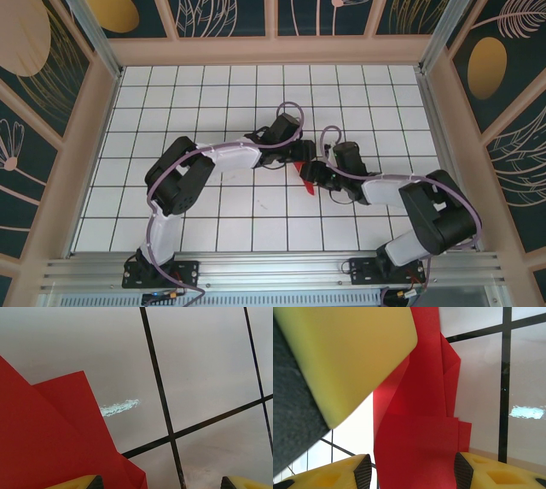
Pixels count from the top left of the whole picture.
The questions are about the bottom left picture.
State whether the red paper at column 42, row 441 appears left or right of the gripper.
Left
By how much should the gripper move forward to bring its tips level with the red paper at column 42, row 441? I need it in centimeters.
1.2 centimeters
